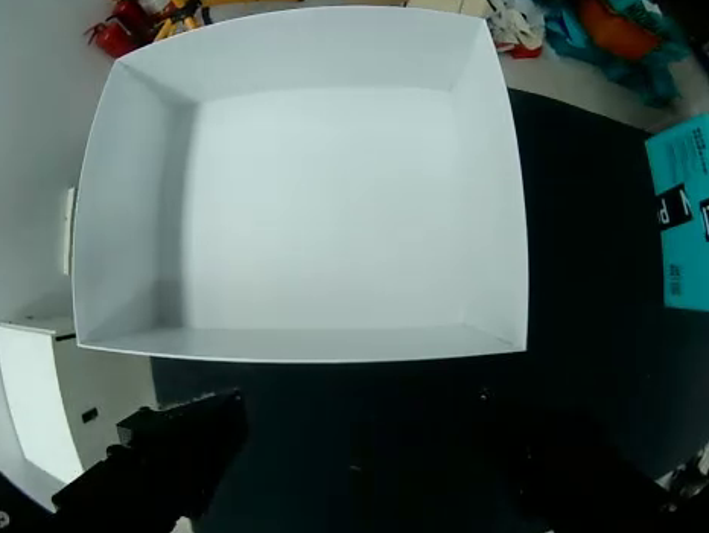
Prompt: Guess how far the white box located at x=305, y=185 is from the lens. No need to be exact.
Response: 14 inches

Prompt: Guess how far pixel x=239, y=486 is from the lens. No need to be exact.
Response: 13 inches

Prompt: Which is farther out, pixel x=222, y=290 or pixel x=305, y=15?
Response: pixel x=222, y=290

